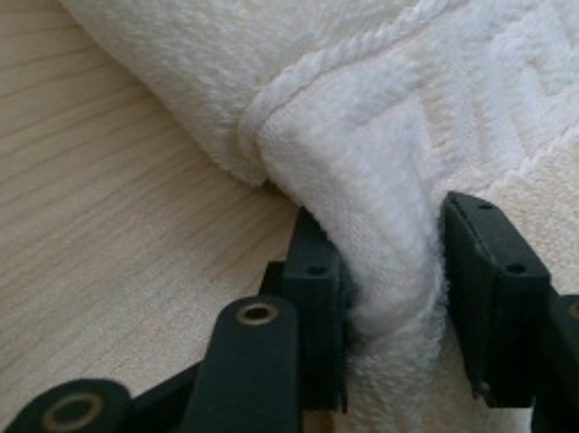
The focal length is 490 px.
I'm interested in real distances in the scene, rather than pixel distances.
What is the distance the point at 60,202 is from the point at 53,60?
0.040m

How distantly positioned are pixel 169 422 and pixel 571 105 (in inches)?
4.09

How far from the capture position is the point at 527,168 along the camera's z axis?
0.097 m

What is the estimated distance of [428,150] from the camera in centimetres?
9.5

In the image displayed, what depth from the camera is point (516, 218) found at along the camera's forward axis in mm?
94

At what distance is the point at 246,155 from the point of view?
0.309 ft

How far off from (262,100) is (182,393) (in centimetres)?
4.9

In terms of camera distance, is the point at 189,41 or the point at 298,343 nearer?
the point at 298,343

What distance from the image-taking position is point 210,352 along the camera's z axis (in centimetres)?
6.4

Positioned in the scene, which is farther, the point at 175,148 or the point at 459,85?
the point at 175,148

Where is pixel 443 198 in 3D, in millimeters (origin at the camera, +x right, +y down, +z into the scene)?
(30, -4, 94)

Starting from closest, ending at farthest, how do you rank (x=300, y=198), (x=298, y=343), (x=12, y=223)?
1. (x=298, y=343)
2. (x=300, y=198)
3. (x=12, y=223)

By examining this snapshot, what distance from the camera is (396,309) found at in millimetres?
83

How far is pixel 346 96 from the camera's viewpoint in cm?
8.8

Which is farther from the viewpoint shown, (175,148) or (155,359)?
(175,148)

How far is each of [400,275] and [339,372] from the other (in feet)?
0.062

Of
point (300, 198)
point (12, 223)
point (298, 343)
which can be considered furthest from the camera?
point (12, 223)

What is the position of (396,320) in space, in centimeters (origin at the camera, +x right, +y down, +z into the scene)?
(1.8, 1.8, 8.3)

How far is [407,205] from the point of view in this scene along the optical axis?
8.7cm

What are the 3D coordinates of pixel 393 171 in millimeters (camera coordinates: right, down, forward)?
(19, -8, 88)

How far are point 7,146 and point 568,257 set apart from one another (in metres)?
0.124

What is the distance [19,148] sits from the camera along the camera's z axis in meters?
0.118
